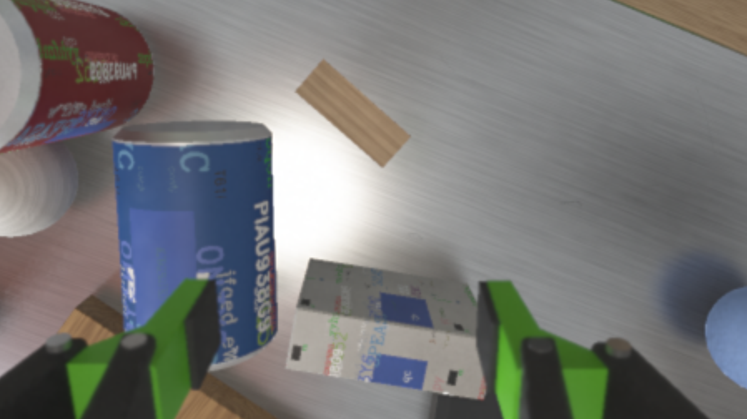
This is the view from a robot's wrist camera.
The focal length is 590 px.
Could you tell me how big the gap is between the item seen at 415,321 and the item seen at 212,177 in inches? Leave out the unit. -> 0.3
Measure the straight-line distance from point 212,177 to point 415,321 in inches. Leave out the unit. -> 4.4
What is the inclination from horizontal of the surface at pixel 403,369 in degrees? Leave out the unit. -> 0
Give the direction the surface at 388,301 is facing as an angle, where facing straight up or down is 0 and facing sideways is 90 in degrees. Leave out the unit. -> 90
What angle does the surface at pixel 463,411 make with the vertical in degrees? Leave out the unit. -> 90
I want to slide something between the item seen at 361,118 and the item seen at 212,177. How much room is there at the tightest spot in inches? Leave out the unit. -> 1.1
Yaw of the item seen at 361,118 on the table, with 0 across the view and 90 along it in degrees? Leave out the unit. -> 42
